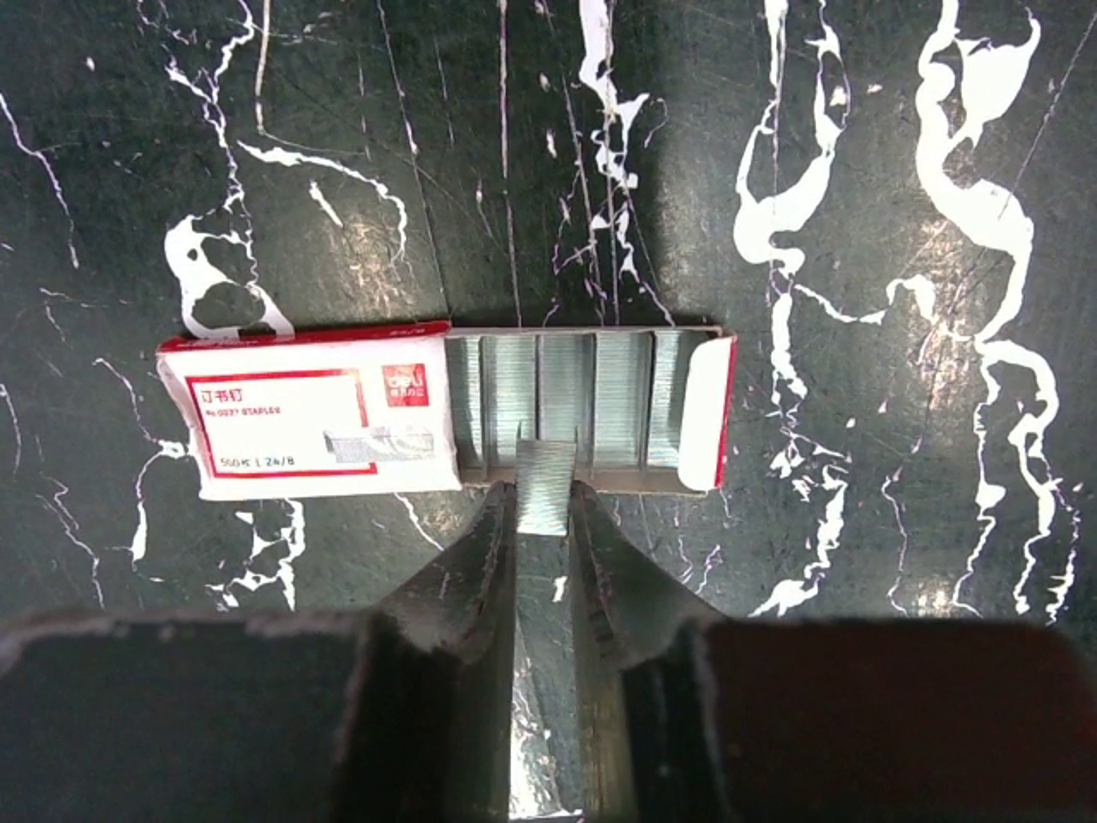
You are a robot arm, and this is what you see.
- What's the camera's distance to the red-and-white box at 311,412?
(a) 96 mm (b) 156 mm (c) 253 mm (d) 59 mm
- b
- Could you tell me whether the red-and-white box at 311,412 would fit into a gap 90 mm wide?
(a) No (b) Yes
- b
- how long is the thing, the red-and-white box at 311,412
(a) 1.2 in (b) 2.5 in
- b
